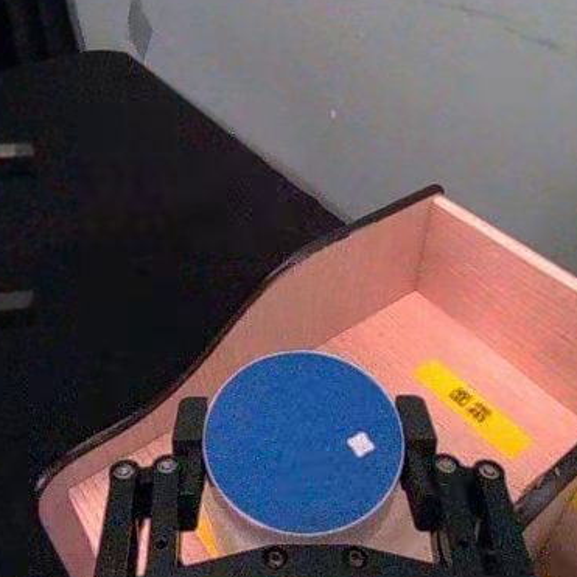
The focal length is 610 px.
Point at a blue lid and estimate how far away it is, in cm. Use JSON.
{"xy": [300, 442], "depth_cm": 14.0}
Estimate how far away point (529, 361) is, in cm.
24.5
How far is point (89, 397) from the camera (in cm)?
34.5
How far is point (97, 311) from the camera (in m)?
0.399
